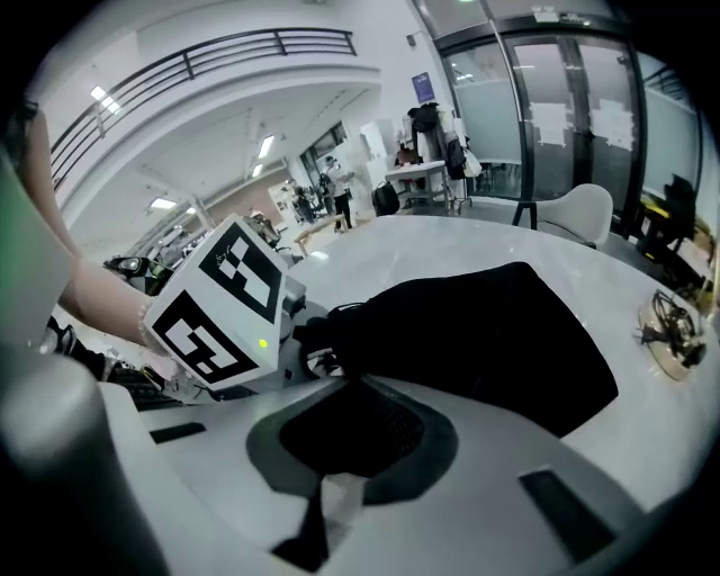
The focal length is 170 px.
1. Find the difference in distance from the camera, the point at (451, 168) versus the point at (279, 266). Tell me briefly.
About 1677 mm further away.
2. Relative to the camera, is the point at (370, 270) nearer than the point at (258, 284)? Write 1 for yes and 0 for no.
0
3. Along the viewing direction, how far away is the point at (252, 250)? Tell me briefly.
About 106 mm from the camera.
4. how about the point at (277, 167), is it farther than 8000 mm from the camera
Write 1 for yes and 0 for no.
0
